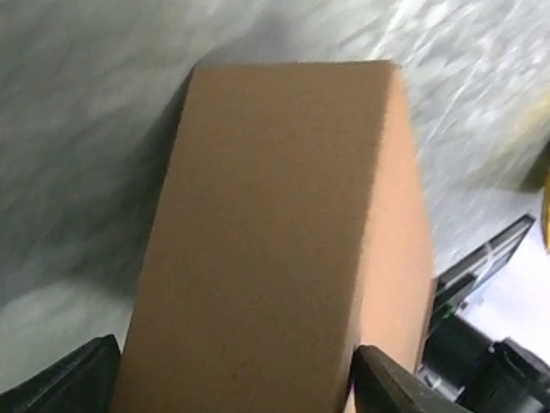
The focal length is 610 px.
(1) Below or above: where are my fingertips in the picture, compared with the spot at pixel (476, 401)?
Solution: above
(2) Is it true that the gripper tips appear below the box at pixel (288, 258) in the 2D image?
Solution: yes
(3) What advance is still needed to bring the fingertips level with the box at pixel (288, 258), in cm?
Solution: 0.7
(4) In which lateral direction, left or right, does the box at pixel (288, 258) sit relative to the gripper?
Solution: right
